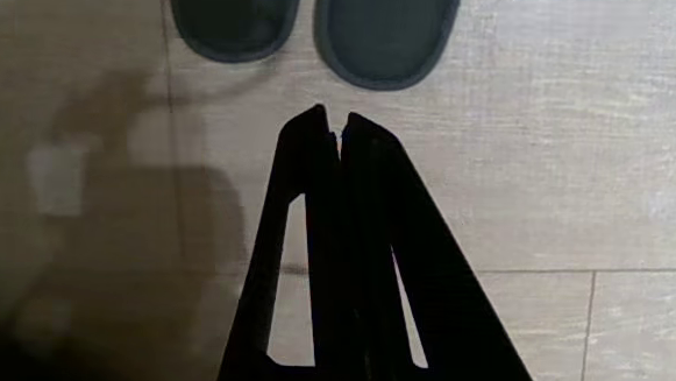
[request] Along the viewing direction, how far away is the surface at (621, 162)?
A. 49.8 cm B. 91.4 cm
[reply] A.
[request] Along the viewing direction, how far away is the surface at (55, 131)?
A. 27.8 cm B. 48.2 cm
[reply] B.
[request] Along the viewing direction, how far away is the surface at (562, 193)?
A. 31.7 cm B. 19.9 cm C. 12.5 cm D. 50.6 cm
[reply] D.
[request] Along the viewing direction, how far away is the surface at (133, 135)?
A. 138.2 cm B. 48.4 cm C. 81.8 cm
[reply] B.
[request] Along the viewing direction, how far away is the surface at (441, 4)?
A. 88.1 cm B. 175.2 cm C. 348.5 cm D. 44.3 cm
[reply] D.
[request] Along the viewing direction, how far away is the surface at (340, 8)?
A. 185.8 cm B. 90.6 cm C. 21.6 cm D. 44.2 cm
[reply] D.
